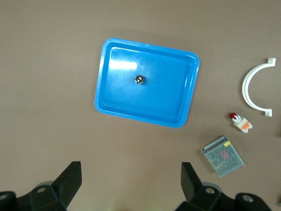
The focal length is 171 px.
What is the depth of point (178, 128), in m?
0.638
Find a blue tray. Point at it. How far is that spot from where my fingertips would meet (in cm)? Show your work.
Where the fingertips would meet: at (131, 172), depth ≈ 16.4 cm
Blue tray: at (175, 118), depth ≈ 62.7 cm
Forward = object depth - fingertip depth = 62.7 - 16.4 = 46.3 cm
Right of the fingertips ≈ 13.4 cm
Down from the fingertips ≈ -2.2 cm
Straight-line distance = √(forward² + right² + down²) = √(46.3² + 13.4² + (-2.2)²) = 48.3 cm
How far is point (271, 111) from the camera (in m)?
0.582
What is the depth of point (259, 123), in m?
0.618
